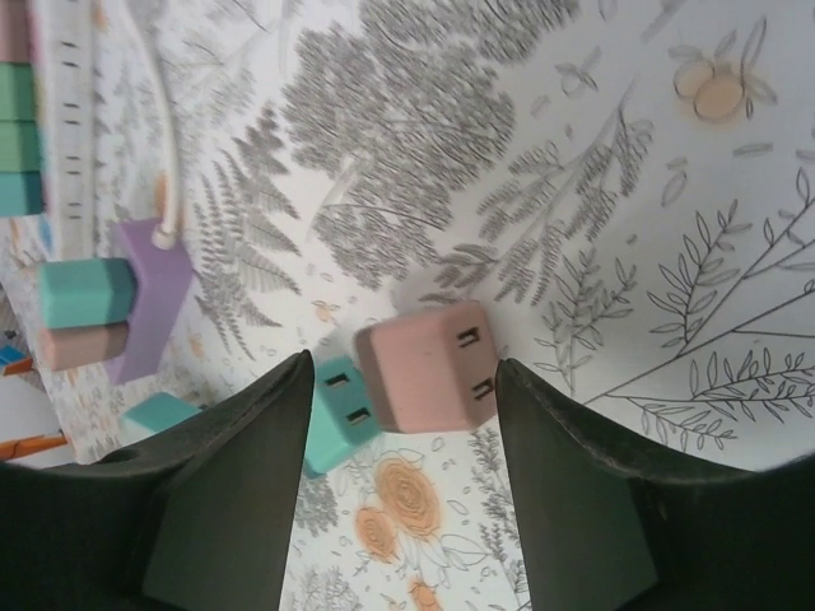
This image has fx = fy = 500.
the teal plug @ column 83, row 293 offset from the fingertips along pointing direction (centimetres): 10.7
fingertips to the white power strip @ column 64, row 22 (centimetres): 34.3
the teal plug @ column 83, row 293 offset from gripper (L/R) (centimetres; count right as positive): -18.7
